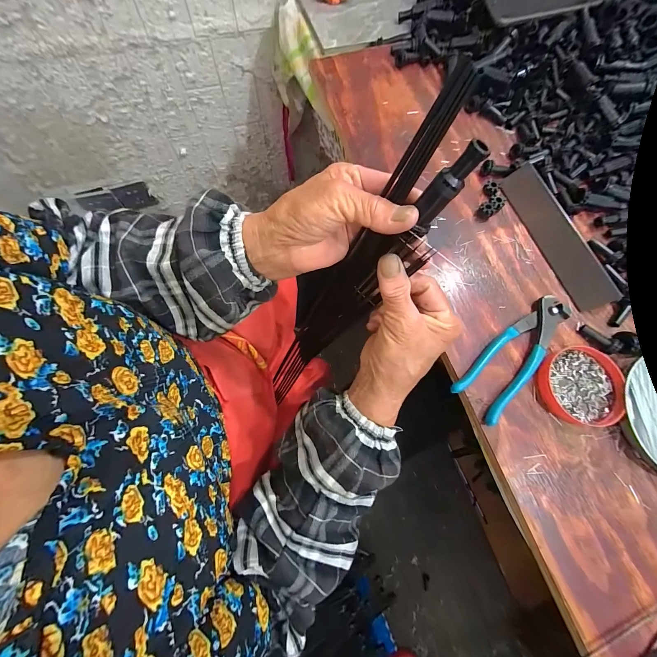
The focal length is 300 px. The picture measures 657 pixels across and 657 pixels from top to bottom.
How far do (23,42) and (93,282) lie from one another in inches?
23.09

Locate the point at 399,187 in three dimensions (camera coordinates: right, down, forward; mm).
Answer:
(50, -99, 208)

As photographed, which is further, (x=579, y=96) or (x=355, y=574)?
(x=355, y=574)

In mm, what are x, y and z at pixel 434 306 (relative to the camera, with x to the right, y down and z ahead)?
(88, -19, 244)

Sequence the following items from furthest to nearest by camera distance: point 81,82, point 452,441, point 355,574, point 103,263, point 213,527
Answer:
1. point 452,441
2. point 355,574
3. point 81,82
4. point 103,263
5. point 213,527

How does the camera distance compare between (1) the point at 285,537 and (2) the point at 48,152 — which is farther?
(2) the point at 48,152

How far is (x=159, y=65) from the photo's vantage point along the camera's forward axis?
1.888 feet

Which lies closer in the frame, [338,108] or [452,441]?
[338,108]

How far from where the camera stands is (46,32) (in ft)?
1.588

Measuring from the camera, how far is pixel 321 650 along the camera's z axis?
71.5 centimetres

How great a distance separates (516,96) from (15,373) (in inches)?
23.84

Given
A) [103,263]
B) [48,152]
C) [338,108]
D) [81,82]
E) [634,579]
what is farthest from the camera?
[48,152]

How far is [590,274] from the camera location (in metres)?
0.335

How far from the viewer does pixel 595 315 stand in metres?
0.342

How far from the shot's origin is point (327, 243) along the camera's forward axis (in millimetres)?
238

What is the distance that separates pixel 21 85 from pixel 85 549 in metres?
0.799

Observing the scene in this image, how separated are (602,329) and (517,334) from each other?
0.342 feet

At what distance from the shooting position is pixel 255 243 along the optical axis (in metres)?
0.233

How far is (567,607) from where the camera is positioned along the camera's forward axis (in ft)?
0.852

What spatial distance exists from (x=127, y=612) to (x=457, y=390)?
0.931 ft

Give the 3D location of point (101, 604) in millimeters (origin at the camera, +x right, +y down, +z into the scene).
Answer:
(-104, 127, 136)

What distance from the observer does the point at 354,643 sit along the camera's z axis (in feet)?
2.375

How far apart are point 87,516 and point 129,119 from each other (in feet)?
2.651
